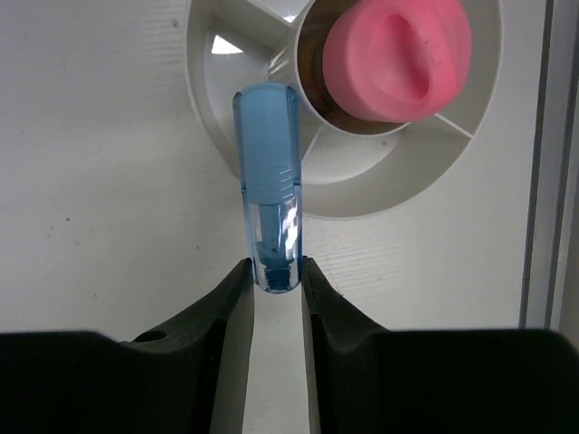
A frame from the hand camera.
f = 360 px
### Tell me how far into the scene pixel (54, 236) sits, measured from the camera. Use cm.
25.3 centimeters

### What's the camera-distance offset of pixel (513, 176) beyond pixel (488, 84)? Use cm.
13.0 centimeters

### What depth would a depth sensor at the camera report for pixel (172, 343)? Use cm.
6.5 centimeters

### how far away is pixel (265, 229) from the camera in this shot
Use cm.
14.0 centimeters

